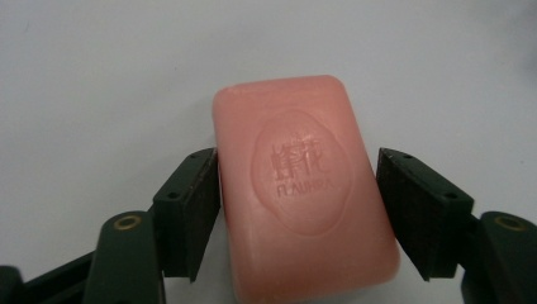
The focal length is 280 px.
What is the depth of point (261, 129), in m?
0.099
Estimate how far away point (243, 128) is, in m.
0.099
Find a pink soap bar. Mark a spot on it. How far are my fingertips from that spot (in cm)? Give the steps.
Where the fingertips would meet: at (292, 170), depth ~ 11.4 cm
Pink soap bar: at (314, 248), depth ~ 7.5 cm
Forward = object depth - fingertip depth = 7.5 - 11.4 = -3.9 cm
Right of the fingertips ~ 0.3 cm
Down from the fingertips ~ 1.9 cm
Straight-line distance = sqrt(forward**2 + right**2 + down**2) = sqrt((-3.9)**2 + 0.3**2 + 1.9**2) = 4.3 cm
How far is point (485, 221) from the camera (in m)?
0.062
